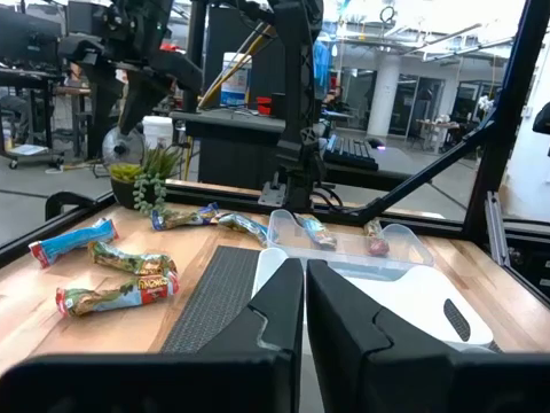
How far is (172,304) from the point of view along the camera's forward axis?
1.393 feet

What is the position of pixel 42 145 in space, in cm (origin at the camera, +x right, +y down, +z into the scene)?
(-231.5, -61.1, 364.7)

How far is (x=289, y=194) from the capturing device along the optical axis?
765 millimetres

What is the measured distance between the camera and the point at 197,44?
1.096 m

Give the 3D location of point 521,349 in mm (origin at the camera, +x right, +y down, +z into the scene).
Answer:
(283, 163, 422)

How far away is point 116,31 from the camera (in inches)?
16.26

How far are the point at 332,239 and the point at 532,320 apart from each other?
30.1 centimetres

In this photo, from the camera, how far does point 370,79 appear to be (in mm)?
4244

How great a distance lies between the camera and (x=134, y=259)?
1.578 ft

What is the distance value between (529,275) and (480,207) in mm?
178

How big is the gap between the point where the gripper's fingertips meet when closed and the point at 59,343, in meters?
0.337

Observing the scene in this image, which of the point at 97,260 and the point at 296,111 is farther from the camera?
the point at 296,111

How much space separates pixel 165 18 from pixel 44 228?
0.356 m

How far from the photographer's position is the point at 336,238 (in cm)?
66.2

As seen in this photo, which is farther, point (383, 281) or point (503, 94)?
point (503, 94)

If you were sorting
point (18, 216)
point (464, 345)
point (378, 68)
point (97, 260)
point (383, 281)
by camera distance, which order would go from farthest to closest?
point (378, 68) → point (18, 216) → point (97, 260) → point (383, 281) → point (464, 345)

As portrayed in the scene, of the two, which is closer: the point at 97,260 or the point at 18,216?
the point at 97,260

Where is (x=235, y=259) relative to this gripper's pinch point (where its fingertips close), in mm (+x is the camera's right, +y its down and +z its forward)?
(-67, 58, 433)

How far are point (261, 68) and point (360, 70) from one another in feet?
10.309

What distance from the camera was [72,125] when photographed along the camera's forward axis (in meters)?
3.541

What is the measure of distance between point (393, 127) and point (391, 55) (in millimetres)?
808

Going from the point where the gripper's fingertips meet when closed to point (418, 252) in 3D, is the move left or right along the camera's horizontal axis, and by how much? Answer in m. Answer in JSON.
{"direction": "right", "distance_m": 0.194}

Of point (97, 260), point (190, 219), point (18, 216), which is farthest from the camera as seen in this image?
point (18, 216)

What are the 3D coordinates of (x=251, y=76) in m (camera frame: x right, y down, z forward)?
(-0.091, -0.497, 1.421)

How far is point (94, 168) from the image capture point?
11.618 ft

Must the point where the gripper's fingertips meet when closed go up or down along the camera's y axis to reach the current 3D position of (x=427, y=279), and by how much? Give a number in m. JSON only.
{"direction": "down", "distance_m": 0.056}

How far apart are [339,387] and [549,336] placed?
51.3cm
